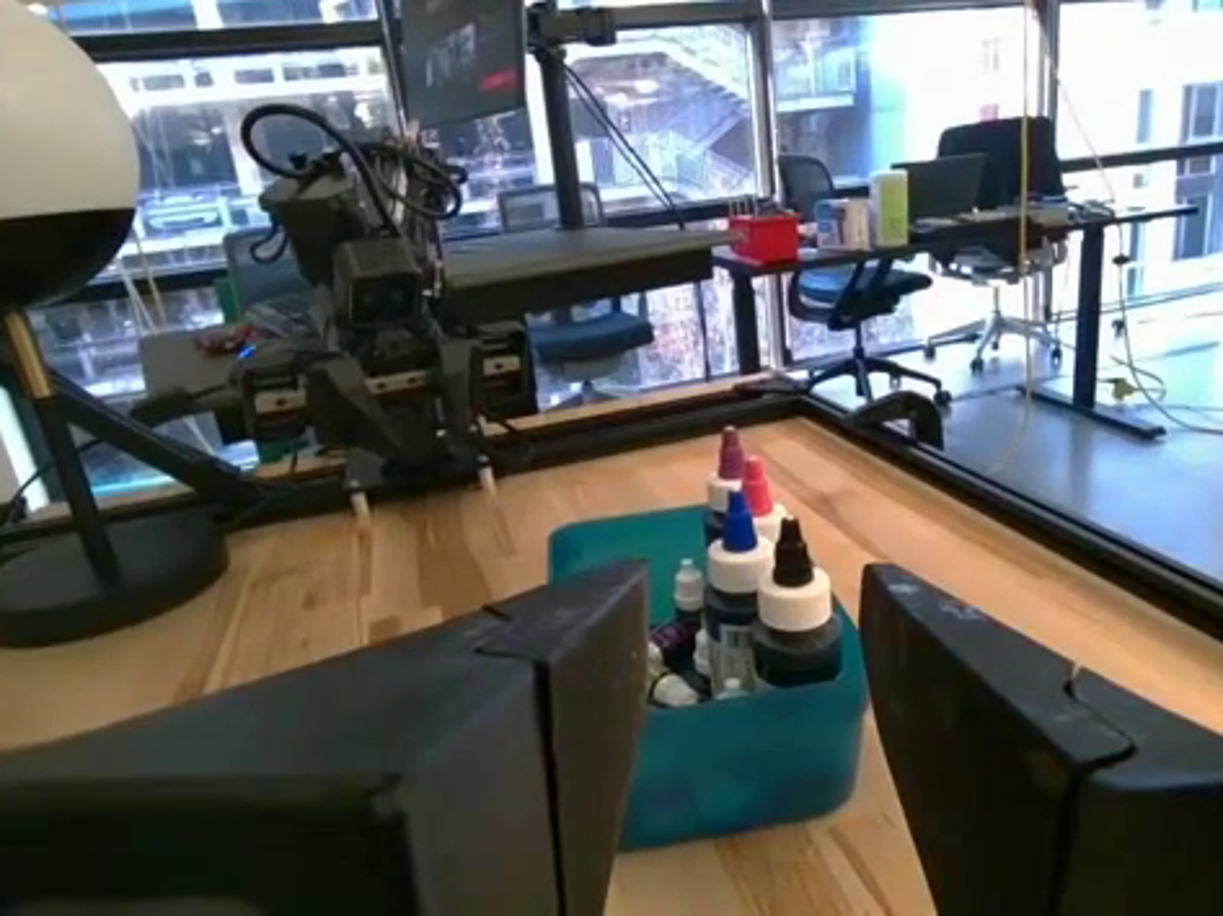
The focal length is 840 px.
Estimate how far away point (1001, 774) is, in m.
0.07
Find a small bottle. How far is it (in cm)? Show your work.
Pixel: (800, 630)
Opposite edges: (797, 521), (797, 684)
Span in the image = 684 - 521 = 163 px
Real span ≈ 6.1 cm
Depth = focal length · real span / span in the image = 840 · 6.1 / 163 = 31.4 cm
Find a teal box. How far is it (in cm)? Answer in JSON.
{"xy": [748, 762], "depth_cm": 31.2}
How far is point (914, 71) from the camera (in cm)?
365.9
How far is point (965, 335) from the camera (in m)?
3.83
